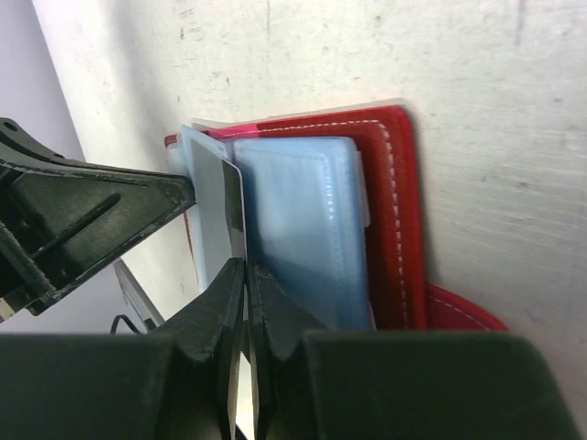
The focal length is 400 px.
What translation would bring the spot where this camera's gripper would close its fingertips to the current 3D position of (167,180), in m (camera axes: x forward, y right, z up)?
(0.040, -0.043, 0.037)

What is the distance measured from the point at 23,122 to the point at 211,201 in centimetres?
54.8

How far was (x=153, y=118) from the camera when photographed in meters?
0.230

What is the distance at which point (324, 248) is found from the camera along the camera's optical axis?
0.350 ft

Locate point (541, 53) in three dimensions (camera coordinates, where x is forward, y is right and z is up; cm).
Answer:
(6.3, 3.7, 2.5)

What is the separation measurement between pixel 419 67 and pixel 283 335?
5.9cm

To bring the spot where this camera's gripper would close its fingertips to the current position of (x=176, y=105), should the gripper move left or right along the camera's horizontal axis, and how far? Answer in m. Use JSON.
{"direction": "left", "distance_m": 0.039}

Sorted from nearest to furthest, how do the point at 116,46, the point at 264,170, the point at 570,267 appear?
the point at 570,267 < the point at 264,170 < the point at 116,46

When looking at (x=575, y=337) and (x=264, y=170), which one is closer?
(x=575, y=337)

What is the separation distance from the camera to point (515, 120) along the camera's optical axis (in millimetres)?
69

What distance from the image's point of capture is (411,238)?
0.093 metres

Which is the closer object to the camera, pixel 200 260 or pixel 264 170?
pixel 264 170

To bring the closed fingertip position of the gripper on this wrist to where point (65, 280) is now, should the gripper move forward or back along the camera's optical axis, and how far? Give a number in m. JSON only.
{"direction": "forward", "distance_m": 0.034}

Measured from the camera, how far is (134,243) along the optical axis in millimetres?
188

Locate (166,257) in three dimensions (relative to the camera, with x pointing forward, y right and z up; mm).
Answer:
(327, -107, -31)

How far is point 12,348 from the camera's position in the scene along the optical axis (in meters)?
0.030

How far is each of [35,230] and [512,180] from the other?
198 mm

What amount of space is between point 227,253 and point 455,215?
99 mm

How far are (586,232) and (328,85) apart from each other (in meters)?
0.062

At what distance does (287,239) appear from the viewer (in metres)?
0.123

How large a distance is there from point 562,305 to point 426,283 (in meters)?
0.028

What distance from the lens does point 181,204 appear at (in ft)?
0.625

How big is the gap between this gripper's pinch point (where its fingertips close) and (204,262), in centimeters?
5.9

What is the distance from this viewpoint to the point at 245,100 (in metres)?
0.137

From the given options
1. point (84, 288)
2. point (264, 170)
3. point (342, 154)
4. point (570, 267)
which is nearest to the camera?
point (570, 267)

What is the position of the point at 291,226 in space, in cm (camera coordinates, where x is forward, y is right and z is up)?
(11.9, -0.1, -0.2)

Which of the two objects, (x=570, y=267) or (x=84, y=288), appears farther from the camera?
(x=84, y=288)
